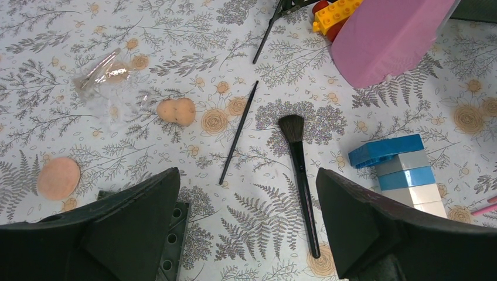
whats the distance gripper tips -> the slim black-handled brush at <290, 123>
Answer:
approx. 21.4 centimeters
